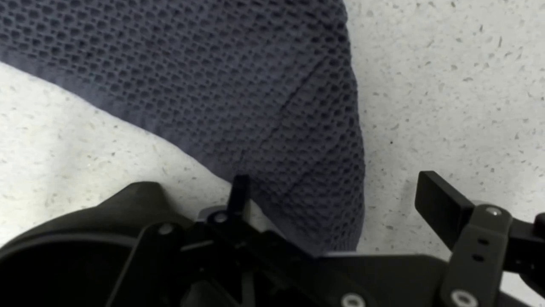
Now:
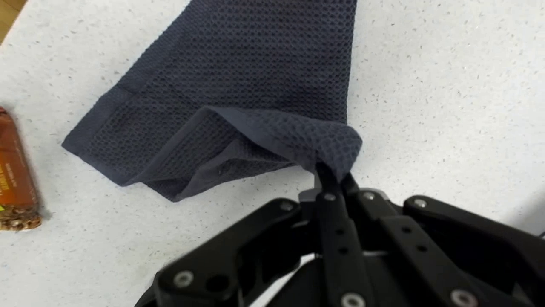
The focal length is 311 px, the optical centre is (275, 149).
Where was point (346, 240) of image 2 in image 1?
on the gripper
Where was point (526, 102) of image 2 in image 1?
out of view
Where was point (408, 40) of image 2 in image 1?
out of view
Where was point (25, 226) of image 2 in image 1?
out of view
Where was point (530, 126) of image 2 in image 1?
out of view
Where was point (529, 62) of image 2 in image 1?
out of view
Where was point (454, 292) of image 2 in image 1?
on the gripper
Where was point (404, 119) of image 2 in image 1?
out of view
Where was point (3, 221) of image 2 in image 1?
out of view
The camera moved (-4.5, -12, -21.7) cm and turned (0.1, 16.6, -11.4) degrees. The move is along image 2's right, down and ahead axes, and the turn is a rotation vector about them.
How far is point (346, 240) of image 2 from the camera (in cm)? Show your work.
In image 1: it moves with the camera, so can't triangulate
Depth by eye ≈ 9.3 cm
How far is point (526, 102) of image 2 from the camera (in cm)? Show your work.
In image 1: out of view, so can't triangulate
Depth by eye ≈ 34.0 cm
